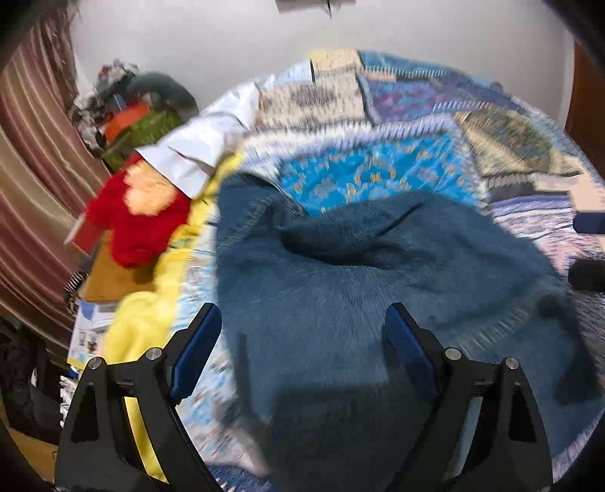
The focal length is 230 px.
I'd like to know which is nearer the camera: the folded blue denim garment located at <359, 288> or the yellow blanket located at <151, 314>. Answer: the folded blue denim garment
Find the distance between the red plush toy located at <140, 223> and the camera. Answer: 33 centimetres
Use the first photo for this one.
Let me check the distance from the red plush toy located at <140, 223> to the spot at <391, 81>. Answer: 62 centimetres
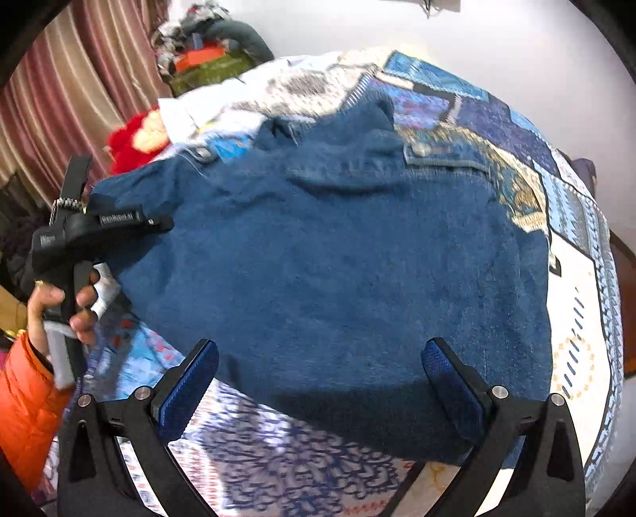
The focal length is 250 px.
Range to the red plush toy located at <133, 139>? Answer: 40 centimetres
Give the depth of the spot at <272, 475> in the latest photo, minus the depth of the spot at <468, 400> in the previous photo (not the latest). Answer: 6 centimetres
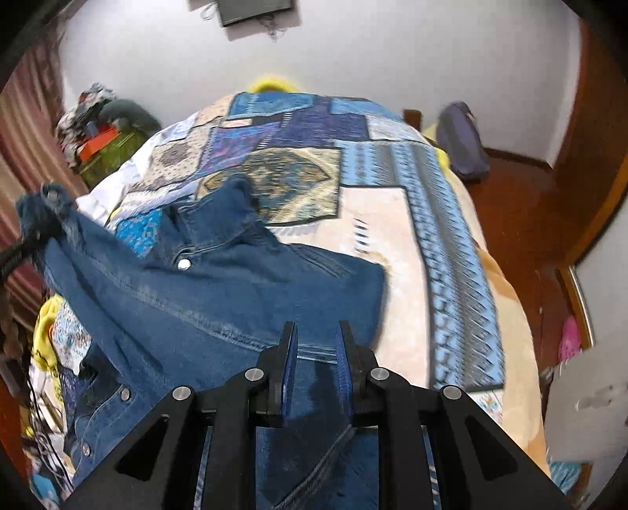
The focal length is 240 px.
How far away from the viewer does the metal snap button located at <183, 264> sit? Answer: 31 centimetres
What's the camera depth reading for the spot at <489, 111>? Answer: 103 centimetres
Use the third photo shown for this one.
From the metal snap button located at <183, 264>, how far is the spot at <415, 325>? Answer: 30 centimetres
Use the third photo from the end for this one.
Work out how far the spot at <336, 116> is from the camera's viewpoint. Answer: 39 centimetres
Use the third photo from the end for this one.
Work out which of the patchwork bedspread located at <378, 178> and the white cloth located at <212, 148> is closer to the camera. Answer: the patchwork bedspread
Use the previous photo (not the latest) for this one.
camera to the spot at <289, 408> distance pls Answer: 12 centimetres
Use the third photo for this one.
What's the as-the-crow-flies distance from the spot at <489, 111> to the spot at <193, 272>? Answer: 180 centimetres
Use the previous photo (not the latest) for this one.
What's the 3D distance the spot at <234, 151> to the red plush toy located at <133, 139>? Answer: 36 centimetres
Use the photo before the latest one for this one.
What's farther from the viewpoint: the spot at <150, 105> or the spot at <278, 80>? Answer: the spot at <150, 105>
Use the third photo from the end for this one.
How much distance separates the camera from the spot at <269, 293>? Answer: 14 centimetres
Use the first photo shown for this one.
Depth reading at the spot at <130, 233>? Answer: 31 centimetres
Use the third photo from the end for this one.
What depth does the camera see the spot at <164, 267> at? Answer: 21 centimetres
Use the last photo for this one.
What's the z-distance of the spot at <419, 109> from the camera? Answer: 116 centimetres
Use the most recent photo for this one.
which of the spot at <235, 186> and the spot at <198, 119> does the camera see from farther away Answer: the spot at <198, 119>
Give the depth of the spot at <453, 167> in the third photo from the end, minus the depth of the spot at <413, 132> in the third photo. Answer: -20 centimetres
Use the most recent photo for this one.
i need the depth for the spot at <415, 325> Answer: 20 centimetres
